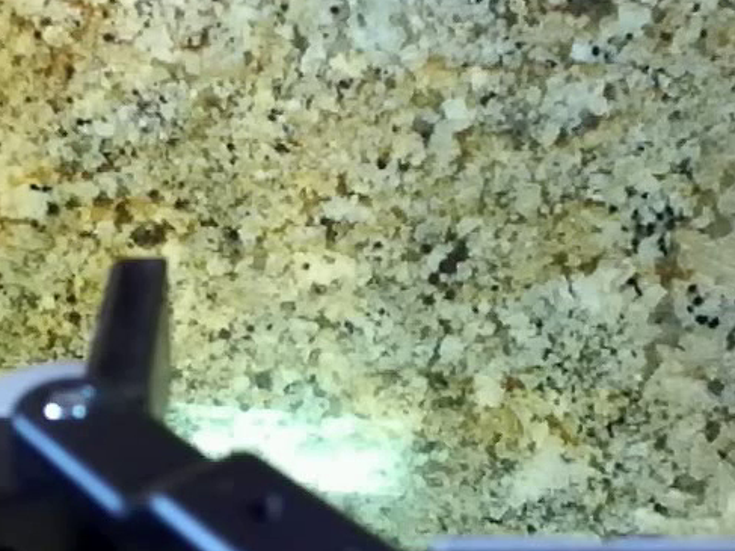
How far from the camera would you say the spot at pixel [162, 455] is, in centimetres? Return JSON. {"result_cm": 10.5}
Work out how far the spot at pixel [174, 180] is from the camera's viewpoint. [centimetres] Return JSON. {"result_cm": 44.9}
depth of the spot at pixel [450, 468]
[centimetres] Return JSON. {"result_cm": 49.9}
What is the distance between the camera and the spot at pixel [175, 68], in centimetres? Return JSON. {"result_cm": 43.3}
What's the distance to the spot at pixel [276, 183] from the camera position, in centimetres? Return JSON. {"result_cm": 45.2}
Could you estimate how far the spot at pixel [455, 477] is from the camera, in centimetres? Return JSON. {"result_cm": 50.1}
Does the gap between the lens and the spot at pixel [527, 160] exceed 100 cm? Return JSON. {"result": false}
